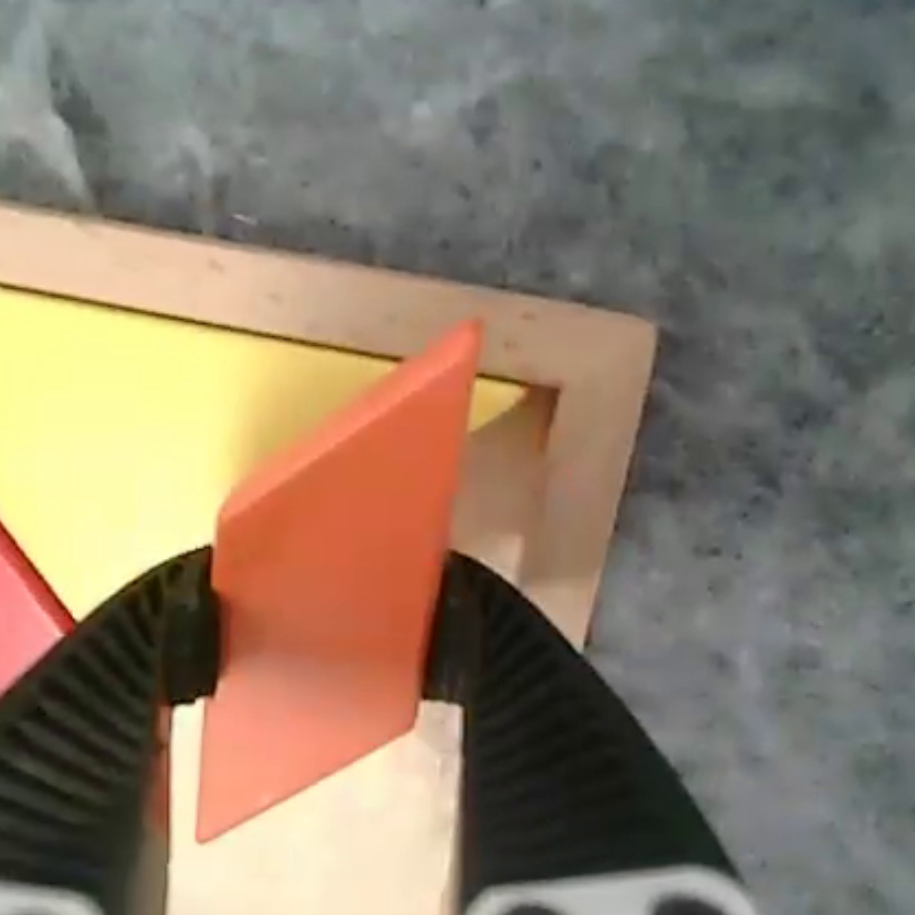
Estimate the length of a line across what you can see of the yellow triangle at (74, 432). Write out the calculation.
Real size ≈ 4.1 cm
Edges: (46, 583), (99, 305)
Apparent size = √((99 - 46)² + (583 - 305)²) = 283 px
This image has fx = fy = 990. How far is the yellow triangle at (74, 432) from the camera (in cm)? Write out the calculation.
Distance from the camera = focal length · real size / apparent size = 990 · 4.1 / 283 = 14.3 cm
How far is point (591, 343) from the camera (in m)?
0.121
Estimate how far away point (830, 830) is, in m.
0.141
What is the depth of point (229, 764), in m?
0.125
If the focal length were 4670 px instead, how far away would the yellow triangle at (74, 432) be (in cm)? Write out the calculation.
Distance from the camera = focal length · real size / apparent size = 4670 · 4.1 / 283 = 67.7 cm
